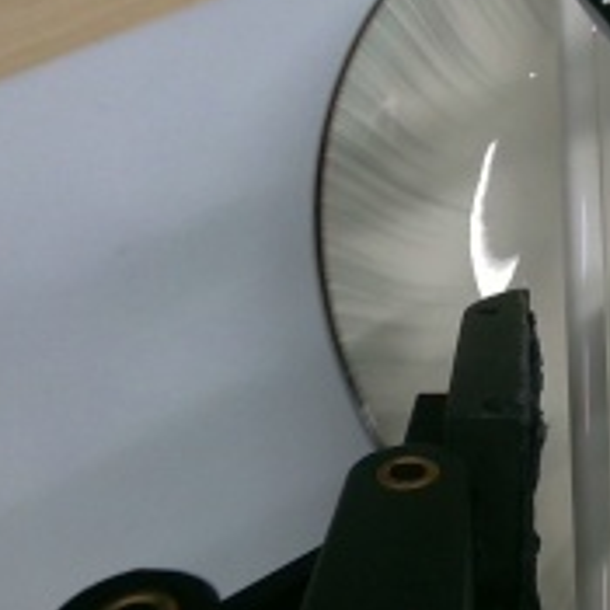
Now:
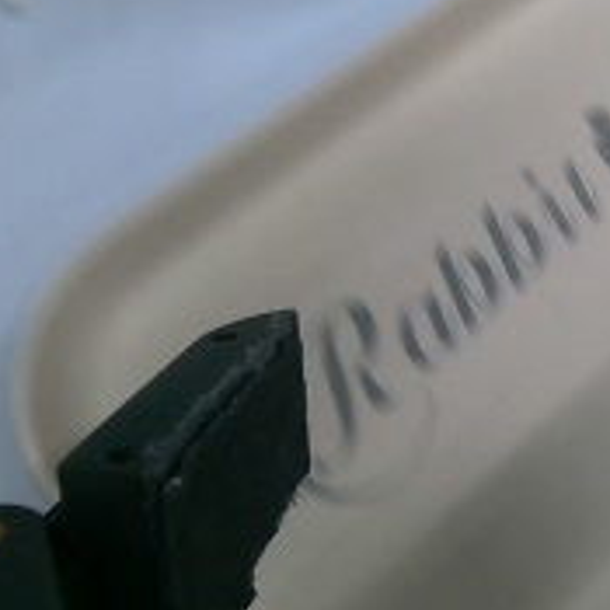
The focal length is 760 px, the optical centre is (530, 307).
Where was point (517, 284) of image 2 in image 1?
out of view
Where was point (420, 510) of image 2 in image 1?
out of view
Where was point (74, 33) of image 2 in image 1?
out of view
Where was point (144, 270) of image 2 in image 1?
out of view
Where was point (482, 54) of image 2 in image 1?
out of view
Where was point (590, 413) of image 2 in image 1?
out of view
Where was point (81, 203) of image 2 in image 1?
out of view
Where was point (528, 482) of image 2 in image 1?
out of view
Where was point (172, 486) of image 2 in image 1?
on the gripper
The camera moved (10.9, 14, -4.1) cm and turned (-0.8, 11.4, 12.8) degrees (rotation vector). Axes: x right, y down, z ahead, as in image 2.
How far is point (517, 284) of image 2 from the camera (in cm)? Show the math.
Same point in image 1: out of view, so can't triangulate
Estimated depth ≈ 16.1 cm
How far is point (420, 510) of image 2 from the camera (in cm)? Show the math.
Same point in image 1: out of view, so can't triangulate
Estimated depth ≈ 14.3 cm
